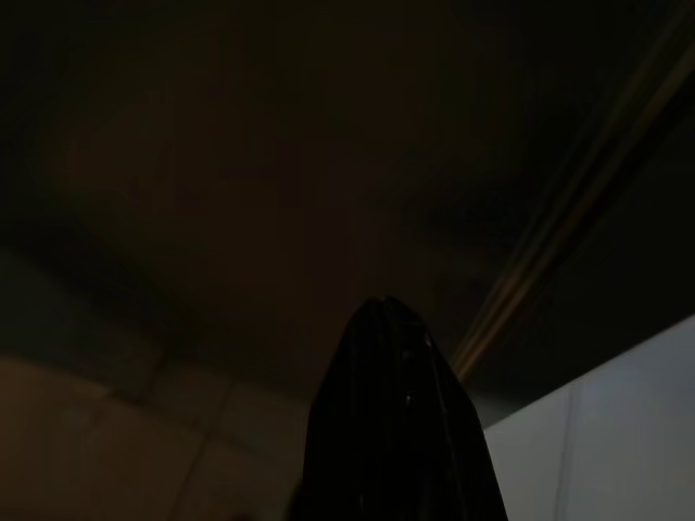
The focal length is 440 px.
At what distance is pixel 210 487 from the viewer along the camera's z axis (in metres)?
0.80

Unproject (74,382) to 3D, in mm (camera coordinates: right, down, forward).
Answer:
(-452, 200, 712)

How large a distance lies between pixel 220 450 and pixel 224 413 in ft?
0.23

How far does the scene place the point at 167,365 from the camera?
0.89m

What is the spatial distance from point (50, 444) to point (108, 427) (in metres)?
0.11

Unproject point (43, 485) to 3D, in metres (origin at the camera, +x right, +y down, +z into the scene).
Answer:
(-0.576, 0.424, 0.817)

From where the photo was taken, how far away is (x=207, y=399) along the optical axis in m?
0.86

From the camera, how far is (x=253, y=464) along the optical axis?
815mm

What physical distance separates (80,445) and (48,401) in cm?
12.0

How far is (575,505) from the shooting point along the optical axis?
723 millimetres

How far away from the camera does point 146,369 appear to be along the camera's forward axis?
84.9cm

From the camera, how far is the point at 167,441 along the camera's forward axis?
0.84m

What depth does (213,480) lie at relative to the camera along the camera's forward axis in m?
0.81

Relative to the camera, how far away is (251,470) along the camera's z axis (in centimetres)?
81.1

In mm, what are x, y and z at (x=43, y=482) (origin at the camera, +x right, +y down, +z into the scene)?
(-577, 419, 819)
